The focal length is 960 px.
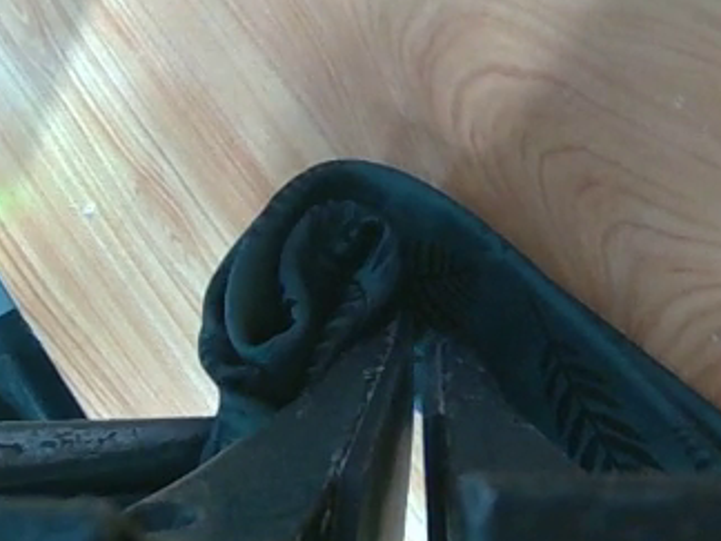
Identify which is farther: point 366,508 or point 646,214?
point 646,214

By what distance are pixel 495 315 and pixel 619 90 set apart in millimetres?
37

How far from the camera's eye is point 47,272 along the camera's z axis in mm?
251

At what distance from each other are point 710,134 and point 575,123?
0.064 feet

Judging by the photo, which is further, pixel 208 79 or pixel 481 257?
pixel 208 79

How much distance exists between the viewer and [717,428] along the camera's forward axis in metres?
0.123

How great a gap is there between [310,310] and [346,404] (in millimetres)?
25

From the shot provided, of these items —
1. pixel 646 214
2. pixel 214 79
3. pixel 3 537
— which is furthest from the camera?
pixel 214 79

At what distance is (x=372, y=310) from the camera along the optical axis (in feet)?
0.448

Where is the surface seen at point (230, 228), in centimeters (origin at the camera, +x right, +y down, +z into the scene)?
(-2.5, -0.8, 18.8)

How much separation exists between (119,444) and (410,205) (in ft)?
0.176

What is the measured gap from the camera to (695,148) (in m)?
0.114

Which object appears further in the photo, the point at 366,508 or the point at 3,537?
the point at 366,508

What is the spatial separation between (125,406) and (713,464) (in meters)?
0.161

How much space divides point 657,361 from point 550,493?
3.96 inches

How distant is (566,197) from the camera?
130 millimetres

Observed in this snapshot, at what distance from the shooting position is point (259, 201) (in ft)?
0.589

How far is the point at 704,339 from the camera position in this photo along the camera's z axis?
4.79 inches

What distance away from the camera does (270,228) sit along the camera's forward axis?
0.454ft

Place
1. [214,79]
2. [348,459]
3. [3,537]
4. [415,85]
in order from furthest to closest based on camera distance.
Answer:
[214,79] > [415,85] > [348,459] > [3,537]

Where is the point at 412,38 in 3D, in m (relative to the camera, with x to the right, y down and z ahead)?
(0.008, -0.034, 0.140)

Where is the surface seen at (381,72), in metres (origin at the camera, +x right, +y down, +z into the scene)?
(0.004, -0.031, 0.147)

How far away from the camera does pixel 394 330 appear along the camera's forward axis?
13.6 centimetres
